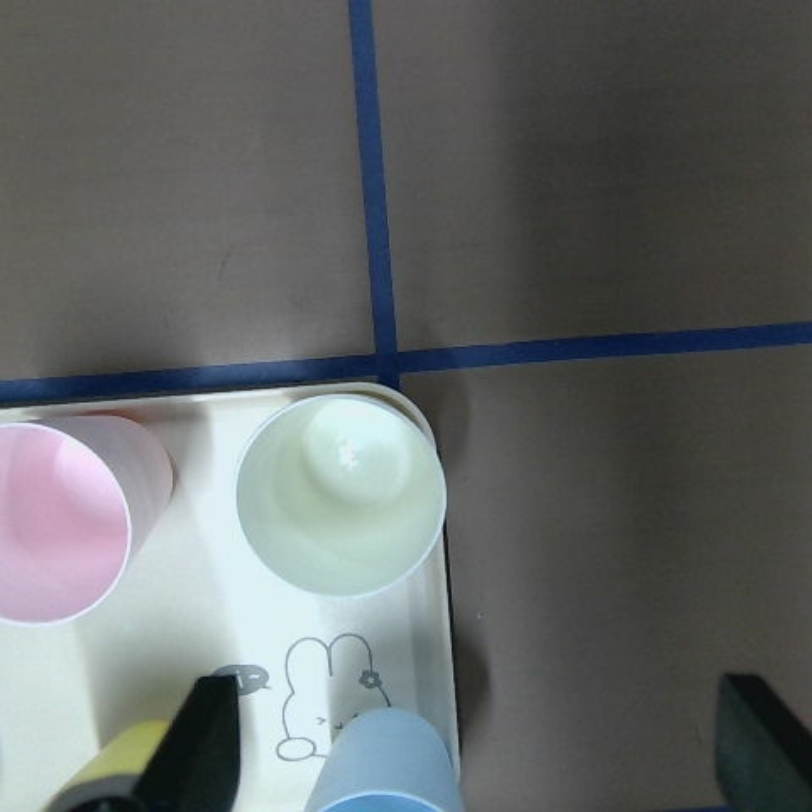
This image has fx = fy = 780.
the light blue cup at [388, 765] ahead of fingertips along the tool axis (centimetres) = 15.3
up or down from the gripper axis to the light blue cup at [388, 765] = down
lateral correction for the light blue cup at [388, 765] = left
